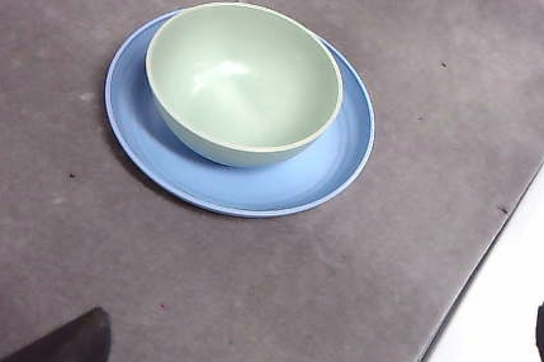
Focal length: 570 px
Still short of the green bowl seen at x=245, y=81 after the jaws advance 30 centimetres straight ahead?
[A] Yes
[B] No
[A]
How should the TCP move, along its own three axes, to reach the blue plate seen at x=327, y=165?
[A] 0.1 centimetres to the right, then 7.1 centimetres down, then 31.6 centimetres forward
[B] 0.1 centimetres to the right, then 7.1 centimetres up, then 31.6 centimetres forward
[A]
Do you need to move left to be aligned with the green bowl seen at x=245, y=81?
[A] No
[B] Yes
[B]
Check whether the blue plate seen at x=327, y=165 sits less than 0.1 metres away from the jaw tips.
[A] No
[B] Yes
[A]
